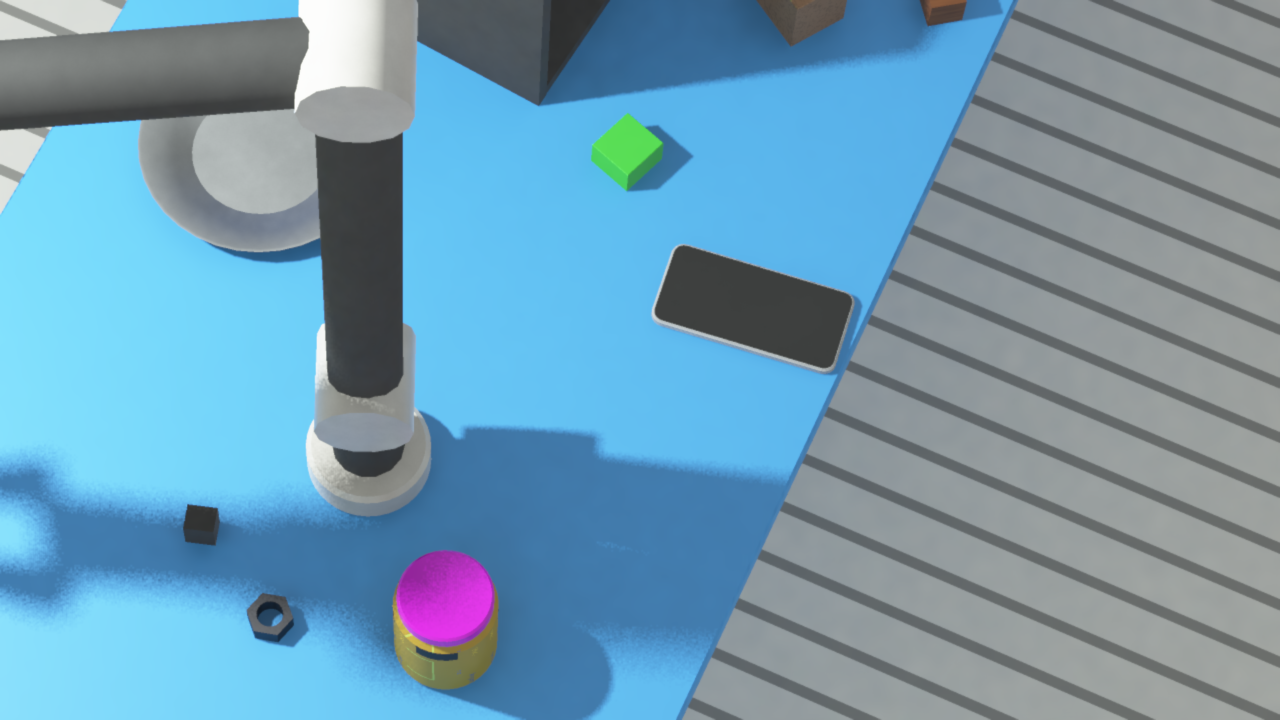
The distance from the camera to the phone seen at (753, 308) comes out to 2.9 m.
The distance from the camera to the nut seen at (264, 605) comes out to 2.8 m.
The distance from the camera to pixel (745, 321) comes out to 2.9 m.
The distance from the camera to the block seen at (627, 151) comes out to 3.0 m.
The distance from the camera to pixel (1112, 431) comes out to 3.8 m.
